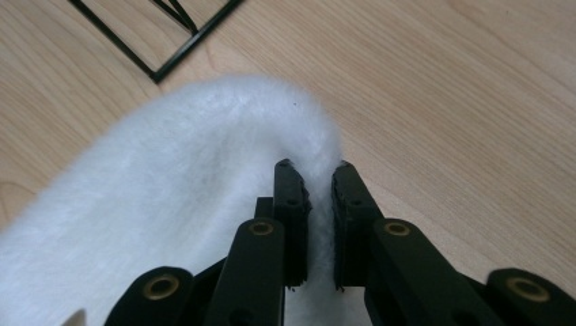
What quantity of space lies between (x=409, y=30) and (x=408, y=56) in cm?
1.5

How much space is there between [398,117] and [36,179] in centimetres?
18.6

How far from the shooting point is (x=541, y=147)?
13.2 centimetres

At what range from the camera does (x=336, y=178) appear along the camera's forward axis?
9.4 cm

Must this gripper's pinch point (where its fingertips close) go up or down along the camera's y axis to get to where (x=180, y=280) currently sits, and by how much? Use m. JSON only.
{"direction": "down", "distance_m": 0.016}

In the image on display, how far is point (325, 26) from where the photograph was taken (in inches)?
6.11

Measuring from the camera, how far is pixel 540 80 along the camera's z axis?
0.454 feet

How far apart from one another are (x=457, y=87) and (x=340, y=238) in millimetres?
107

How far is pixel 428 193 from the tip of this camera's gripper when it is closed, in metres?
0.059

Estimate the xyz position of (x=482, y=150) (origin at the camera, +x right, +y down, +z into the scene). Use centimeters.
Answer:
(9.0, -0.6, 13.4)

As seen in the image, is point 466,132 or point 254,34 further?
point 254,34

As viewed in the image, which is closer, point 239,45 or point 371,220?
point 371,220

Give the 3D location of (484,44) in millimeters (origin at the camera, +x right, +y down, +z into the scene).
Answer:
(97, -59, 145)

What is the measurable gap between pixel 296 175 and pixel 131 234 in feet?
0.247

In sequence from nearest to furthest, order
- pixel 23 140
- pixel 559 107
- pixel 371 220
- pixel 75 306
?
1. pixel 371 220
2. pixel 75 306
3. pixel 559 107
4. pixel 23 140

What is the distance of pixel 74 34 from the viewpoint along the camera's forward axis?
0.170m

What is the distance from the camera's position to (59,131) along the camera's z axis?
15.7 centimetres

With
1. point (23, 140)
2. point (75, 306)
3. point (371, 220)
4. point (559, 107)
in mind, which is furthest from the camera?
point (23, 140)

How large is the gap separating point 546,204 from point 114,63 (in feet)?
0.734

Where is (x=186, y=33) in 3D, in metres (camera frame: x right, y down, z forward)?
(-0.056, -0.071, 0.162)

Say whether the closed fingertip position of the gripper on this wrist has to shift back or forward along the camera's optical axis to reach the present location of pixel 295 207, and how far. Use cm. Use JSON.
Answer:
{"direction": "back", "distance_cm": 3.3}

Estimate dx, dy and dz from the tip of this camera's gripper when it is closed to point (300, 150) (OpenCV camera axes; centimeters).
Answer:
(-0.4, -1.1, 0.3)

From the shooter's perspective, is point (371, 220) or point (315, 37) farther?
point (315, 37)

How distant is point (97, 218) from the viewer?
12.3 cm

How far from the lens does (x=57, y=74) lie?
165mm

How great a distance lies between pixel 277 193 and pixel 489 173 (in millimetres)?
105

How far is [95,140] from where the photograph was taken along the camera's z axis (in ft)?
0.503
